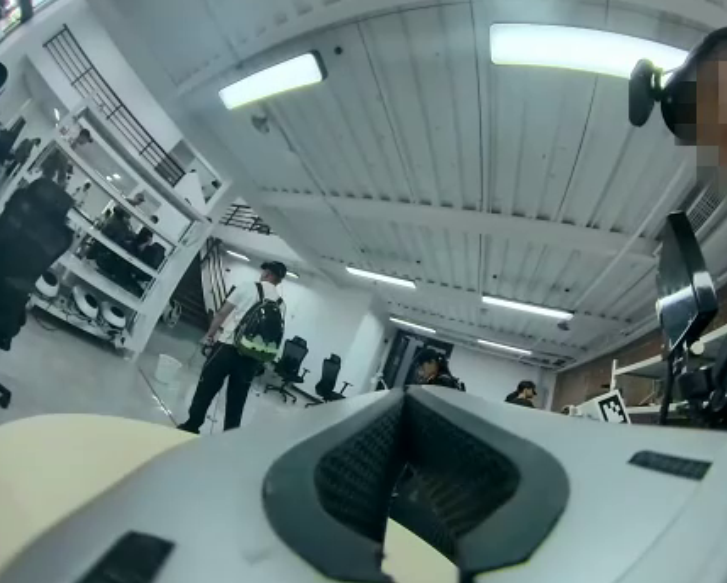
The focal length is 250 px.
[INFO] estimated depth of the surface at (351, 372) (m): 4.79
[INFO] the surface at (610, 331) depth from viewpoint (m): 3.13
[INFO] lens-to-surface at (224, 199) distance (m): 3.32
[INFO] depth of the surface at (329, 226) (m): 3.86
[INFO] camera range to the surface at (532, 309) (m): 2.81
[INFO] measured distance the surface at (370, 205) to the surface at (329, 226) (m): 1.18
[INFO] range to the surface at (370, 205) (m): 2.85
[INFO] camera depth of the surface at (195, 99) (m): 2.27
